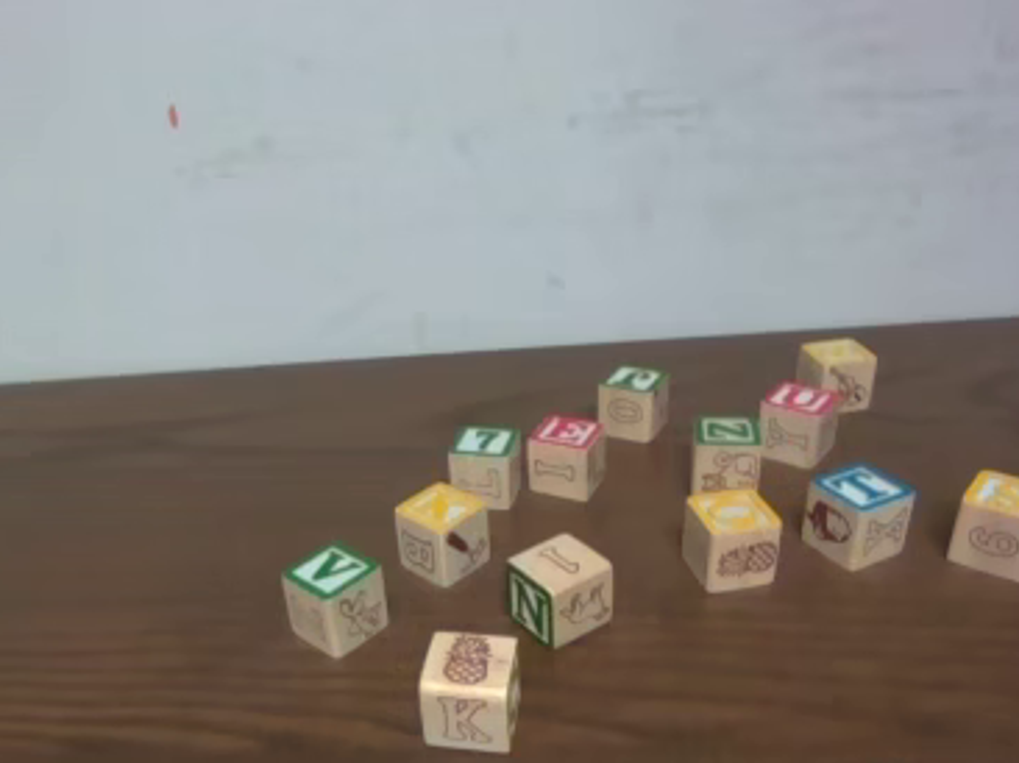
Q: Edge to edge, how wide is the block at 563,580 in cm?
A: 4.5
